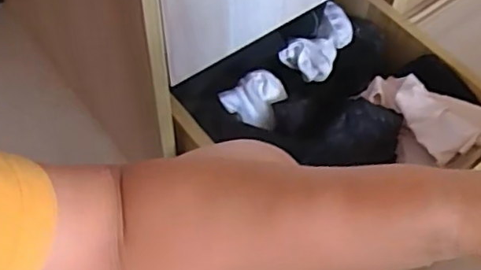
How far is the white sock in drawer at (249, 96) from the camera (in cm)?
68.1
